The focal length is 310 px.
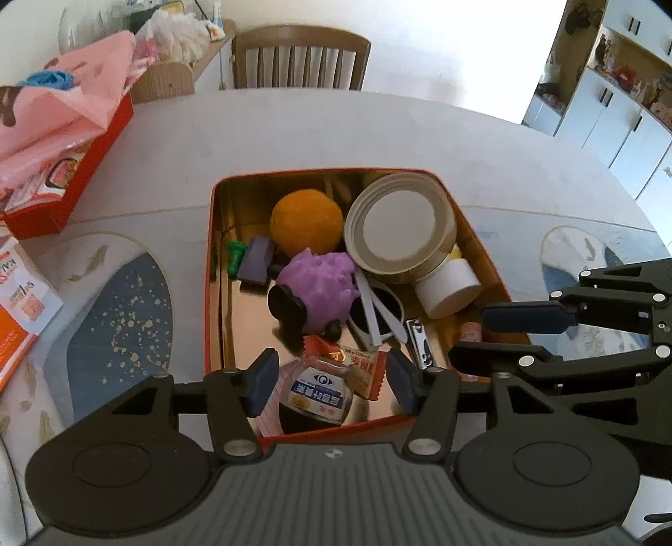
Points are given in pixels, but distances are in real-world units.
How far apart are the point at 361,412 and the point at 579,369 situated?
0.14 m

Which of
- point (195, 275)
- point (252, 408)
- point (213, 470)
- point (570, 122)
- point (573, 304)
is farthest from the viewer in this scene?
point (570, 122)

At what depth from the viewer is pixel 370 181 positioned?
247 millimetres

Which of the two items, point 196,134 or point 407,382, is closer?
point 407,382

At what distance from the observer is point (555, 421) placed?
5.6 cm

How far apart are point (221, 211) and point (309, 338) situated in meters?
0.12

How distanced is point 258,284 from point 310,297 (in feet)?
0.18

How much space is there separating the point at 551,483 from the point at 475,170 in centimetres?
41.6

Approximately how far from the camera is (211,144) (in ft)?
1.14

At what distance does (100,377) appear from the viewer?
17.6 centimetres

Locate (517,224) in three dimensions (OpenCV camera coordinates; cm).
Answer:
(21.9, -6.5, 32.2)

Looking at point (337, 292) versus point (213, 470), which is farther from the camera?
point (337, 292)

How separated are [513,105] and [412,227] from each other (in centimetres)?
143.3

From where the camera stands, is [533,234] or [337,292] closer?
[337,292]

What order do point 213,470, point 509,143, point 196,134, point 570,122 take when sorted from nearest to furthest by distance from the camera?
point 213,470 → point 196,134 → point 509,143 → point 570,122

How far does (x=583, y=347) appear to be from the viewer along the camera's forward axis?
0.759ft

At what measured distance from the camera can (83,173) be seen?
27.9cm

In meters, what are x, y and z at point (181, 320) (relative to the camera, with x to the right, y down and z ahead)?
(-0.112, 0.031, 0.213)

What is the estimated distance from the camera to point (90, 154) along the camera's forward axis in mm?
285

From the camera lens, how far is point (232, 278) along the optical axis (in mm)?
232

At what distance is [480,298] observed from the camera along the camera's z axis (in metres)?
0.21

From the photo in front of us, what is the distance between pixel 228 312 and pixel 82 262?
17.0 cm

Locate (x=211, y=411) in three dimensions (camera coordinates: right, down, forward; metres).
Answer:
(-0.032, 0.035, 0.073)
